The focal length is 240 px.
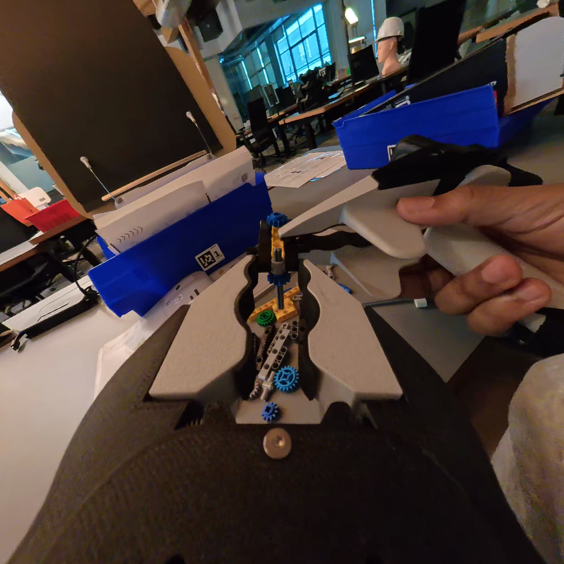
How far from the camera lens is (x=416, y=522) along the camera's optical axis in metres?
0.040

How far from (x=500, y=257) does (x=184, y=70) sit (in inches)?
24.43

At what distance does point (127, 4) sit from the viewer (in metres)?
0.448

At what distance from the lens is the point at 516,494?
0.374 feet

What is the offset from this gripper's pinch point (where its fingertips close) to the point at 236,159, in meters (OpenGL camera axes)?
(-0.067, 0.163, -0.190)

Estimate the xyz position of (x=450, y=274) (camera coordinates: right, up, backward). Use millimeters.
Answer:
(112, 5, -158)

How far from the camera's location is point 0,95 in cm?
442.3

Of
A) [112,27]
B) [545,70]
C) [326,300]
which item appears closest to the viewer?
[326,300]

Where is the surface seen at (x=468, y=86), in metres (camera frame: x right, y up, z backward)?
(0.281, 0.295, -0.357)

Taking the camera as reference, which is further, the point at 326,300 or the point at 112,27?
the point at 112,27

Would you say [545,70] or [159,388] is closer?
[159,388]

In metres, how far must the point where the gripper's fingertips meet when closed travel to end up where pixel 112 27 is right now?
0.626

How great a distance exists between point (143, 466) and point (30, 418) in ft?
1.243

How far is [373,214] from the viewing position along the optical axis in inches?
5.51

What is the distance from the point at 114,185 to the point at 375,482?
0.560 m

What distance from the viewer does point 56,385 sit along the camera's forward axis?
0.312m

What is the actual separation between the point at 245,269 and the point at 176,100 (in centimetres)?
52.8

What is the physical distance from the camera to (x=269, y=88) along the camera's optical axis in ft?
12.650

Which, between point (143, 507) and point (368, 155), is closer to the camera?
point (143, 507)

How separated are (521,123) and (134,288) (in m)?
0.618

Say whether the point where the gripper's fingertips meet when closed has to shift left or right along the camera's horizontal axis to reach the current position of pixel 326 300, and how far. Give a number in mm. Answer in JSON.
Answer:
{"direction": "right", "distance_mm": 18}

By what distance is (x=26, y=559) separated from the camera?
3.9 cm

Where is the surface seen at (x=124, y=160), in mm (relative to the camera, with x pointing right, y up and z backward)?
(-295, 228, -444)

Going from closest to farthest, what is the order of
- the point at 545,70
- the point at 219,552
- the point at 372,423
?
the point at 219,552
the point at 372,423
the point at 545,70

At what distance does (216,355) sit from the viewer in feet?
0.242

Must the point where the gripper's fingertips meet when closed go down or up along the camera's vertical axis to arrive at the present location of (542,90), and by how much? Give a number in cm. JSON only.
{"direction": "up", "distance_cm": 23.7}

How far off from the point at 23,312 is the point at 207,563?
0.842m
